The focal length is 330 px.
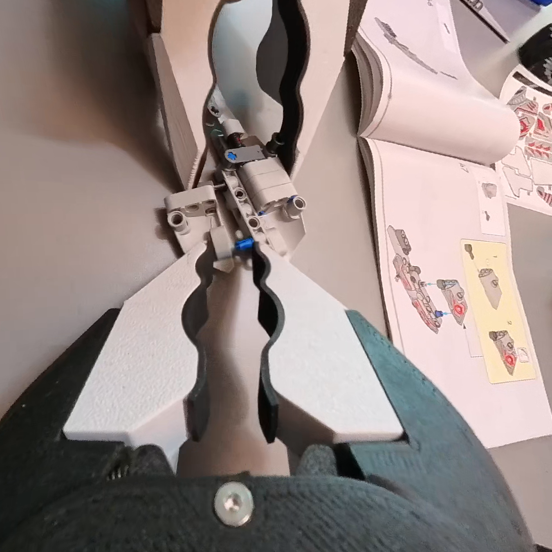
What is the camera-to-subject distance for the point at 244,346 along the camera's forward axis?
156 millimetres

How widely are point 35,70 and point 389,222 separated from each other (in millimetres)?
205

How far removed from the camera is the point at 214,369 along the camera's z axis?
146 mm

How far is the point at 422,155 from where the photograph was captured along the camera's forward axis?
0.25 m

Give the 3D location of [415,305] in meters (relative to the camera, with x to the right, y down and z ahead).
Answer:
(0.082, 0.018, 0.213)

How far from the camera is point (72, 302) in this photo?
124mm

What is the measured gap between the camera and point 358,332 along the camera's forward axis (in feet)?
0.30

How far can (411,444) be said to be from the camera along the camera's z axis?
66 millimetres

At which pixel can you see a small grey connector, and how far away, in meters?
(221, 238), 0.153 meters

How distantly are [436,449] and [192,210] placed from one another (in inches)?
5.04

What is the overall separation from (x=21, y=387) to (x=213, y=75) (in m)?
0.14

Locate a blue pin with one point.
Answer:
[244,244]

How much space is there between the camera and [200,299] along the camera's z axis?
102 mm

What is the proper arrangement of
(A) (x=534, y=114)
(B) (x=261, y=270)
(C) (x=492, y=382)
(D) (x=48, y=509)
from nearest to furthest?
(D) (x=48, y=509) → (B) (x=261, y=270) → (C) (x=492, y=382) → (A) (x=534, y=114)

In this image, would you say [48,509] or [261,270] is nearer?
[48,509]

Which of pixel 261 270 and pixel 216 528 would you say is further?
pixel 261 270

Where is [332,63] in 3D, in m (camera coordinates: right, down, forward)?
(0.023, -0.094, 0.151)

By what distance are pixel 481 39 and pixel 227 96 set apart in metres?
0.30

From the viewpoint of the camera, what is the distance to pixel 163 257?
14.7 centimetres
